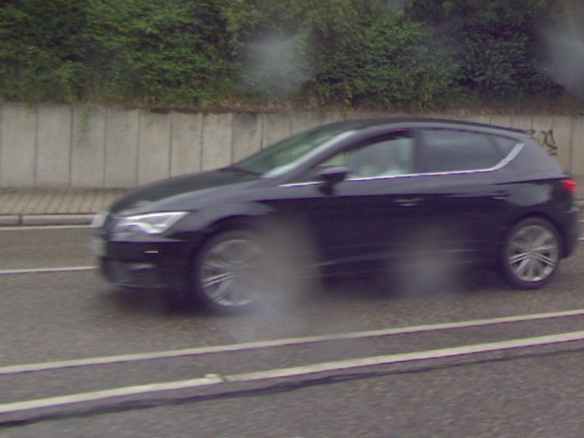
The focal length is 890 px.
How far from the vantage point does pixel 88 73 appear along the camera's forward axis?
1482 cm

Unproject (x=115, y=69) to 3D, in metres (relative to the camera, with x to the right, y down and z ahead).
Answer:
(-2.76, -2.31, 14.70)

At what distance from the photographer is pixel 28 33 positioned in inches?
560

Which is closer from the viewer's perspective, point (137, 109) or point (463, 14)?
point (137, 109)

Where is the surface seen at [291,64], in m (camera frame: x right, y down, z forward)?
(-0.01, -2.53, 15.30)

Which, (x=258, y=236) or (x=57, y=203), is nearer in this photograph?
(x=258, y=236)

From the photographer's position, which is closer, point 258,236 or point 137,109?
point 258,236

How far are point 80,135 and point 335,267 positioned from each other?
8499 mm

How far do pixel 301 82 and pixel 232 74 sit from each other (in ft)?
3.87

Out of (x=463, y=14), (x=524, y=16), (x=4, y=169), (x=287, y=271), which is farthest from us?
(x=524, y=16)

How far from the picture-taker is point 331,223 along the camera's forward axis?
7134 millimetres

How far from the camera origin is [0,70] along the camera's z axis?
14.4 m

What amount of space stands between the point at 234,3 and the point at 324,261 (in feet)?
29.5

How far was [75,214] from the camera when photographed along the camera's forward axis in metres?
12.7

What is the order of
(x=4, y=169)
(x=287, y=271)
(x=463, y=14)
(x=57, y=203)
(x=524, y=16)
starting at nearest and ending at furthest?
(x=287, y=271) < (x=57, y=203) < (x=4, y=169) < (x=463, y=14) < (x=524, y=16)

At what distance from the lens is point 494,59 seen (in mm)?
16328

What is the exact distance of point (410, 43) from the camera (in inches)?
637

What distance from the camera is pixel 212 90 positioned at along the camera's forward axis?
50.2 feet

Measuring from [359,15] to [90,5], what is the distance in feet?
15.0

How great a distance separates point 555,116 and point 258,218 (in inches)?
468

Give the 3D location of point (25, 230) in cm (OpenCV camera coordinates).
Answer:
(-334, 10, 1230)

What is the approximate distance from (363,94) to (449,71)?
1819mm

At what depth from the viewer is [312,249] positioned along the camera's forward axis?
701 centimetres
